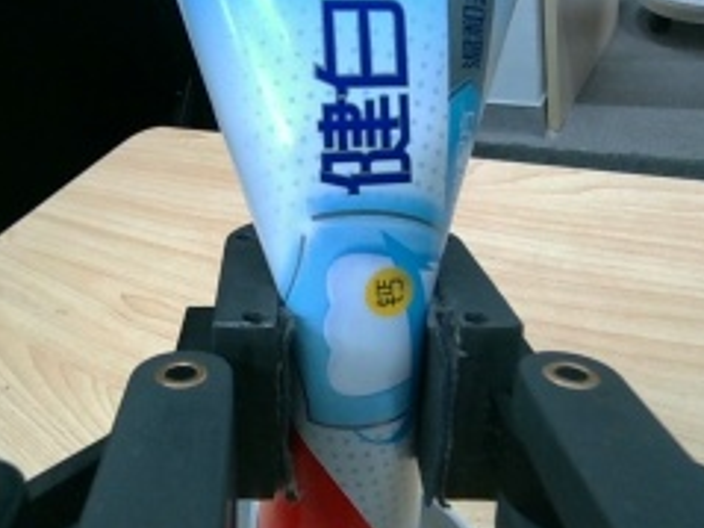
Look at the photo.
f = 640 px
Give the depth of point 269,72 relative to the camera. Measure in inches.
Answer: Roughly 2.8 in
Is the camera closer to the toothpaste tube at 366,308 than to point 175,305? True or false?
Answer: True
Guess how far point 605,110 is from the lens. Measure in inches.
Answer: Roughly 58.7 in
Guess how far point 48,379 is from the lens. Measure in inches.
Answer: Roughly 12.9 in
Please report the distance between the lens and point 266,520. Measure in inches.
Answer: Roughly 3.6 in
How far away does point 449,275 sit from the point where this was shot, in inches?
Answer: Roughly 3.5 in
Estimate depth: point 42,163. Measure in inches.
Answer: Roughly 49.5 in
